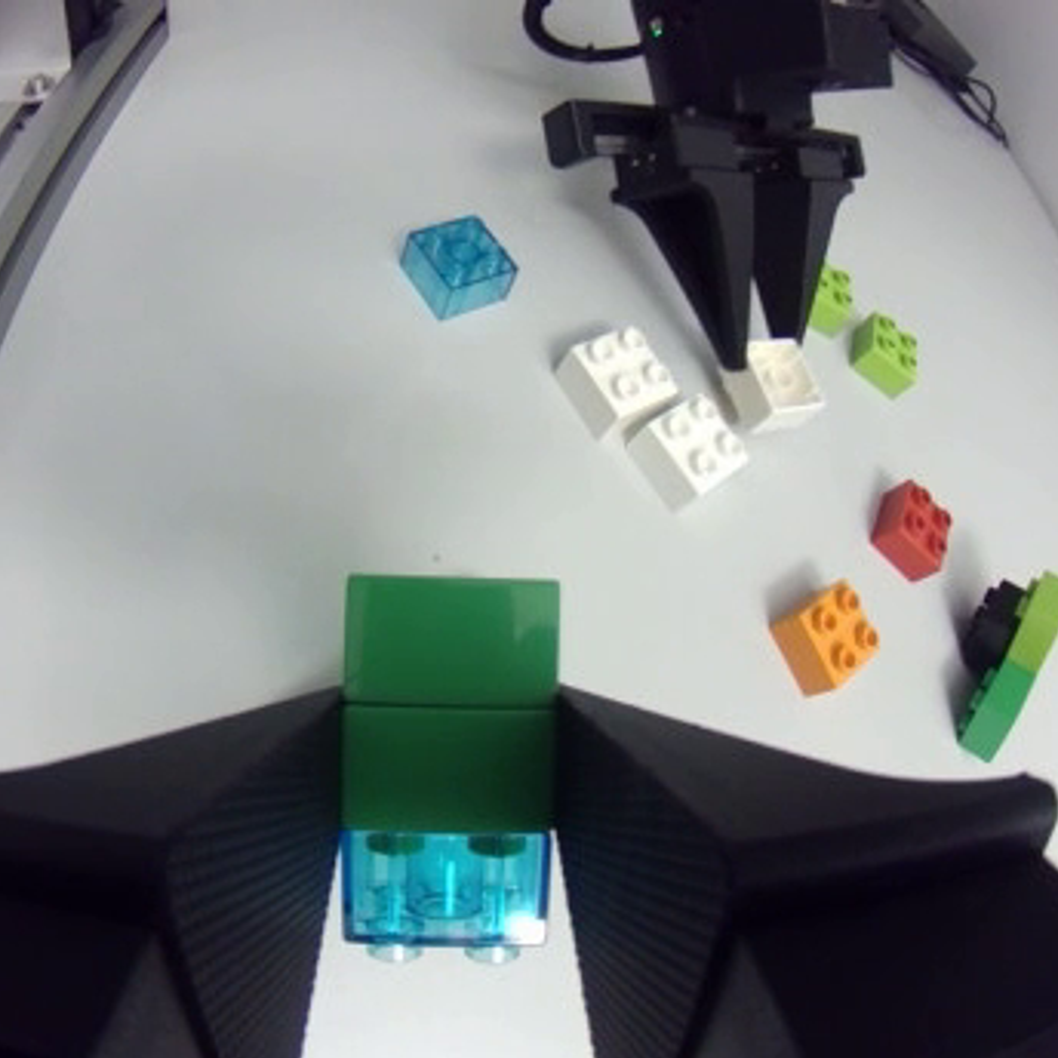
A straight line from the long green brick located at (994, 705) to the translucent blue brick located at (462, 272) would be 281 mm long.
The physical width of the translucent blue brick located at (462, 272) comes out to 36 mm.
